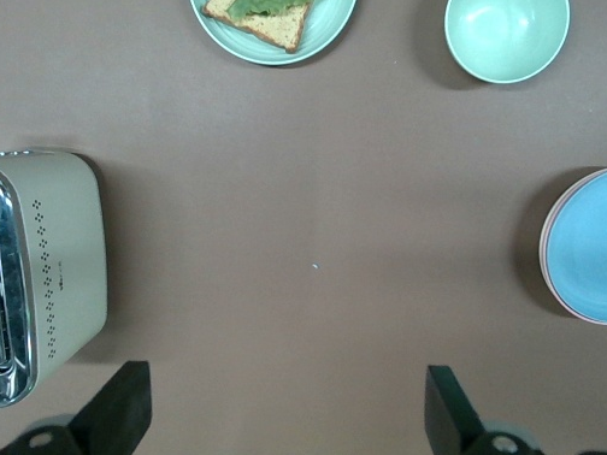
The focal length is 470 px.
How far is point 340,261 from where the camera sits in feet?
1.984

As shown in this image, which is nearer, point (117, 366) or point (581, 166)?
point (581, 166)

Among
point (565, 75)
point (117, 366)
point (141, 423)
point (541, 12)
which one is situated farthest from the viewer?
point (117, 366)

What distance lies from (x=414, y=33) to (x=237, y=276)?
1.229ft

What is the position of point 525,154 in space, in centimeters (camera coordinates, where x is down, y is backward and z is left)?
(-9.1, -56.8, -27.7)

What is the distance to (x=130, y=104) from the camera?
58.0 centimetres

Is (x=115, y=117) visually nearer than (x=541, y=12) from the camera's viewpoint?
No

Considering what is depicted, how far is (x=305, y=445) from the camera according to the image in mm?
658

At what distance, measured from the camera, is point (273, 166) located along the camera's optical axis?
58.6 centimetres

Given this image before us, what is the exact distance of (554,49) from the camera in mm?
499

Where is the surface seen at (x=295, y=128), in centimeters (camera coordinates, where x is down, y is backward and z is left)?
(-12.3, -57.6, 0.9)

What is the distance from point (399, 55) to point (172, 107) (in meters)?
0.285

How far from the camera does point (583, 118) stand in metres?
0.556

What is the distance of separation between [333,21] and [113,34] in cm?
26.7

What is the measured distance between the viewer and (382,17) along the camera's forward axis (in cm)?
54.6

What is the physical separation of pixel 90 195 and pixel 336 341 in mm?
360

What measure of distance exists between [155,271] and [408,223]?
33.5 cm

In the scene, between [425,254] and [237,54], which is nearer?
[237,54]

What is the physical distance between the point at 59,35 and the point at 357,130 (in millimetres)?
382

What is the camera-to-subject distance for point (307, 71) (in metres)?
0.562

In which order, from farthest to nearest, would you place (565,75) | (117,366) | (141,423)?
(117,366)
(565,75)
(141,423)

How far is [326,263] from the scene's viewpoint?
0.606 meters

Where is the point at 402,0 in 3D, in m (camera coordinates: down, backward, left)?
(-0.270, -0.541, -0.118)
